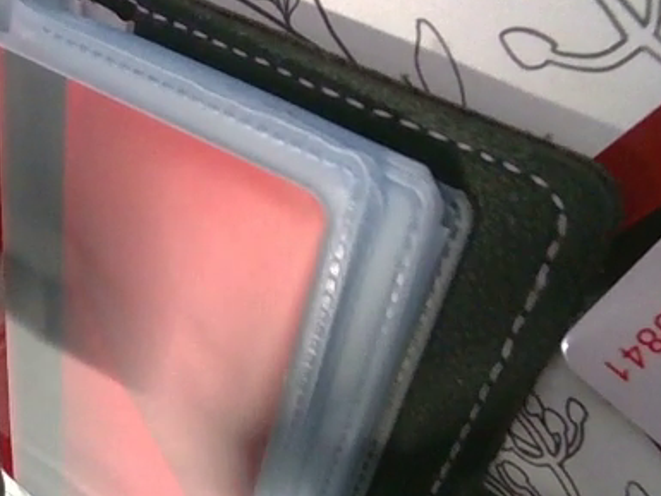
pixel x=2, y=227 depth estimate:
11 cm
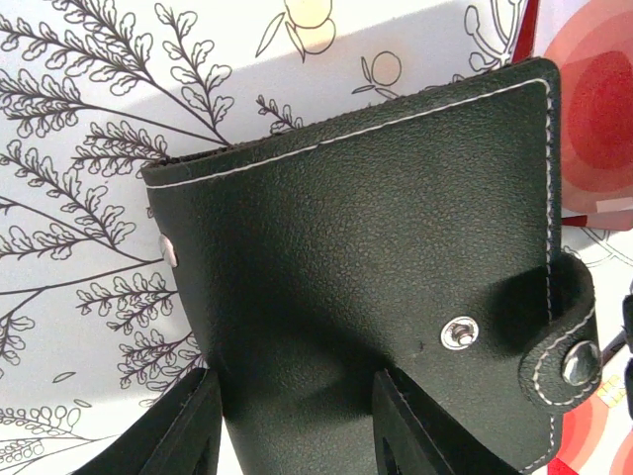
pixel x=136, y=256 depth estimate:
9 cm
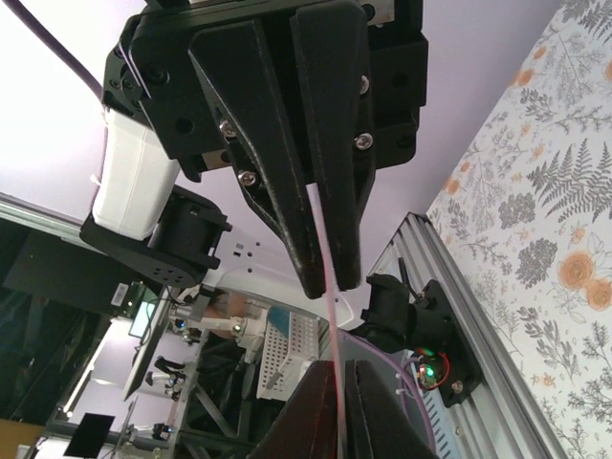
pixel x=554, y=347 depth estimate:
40 cm
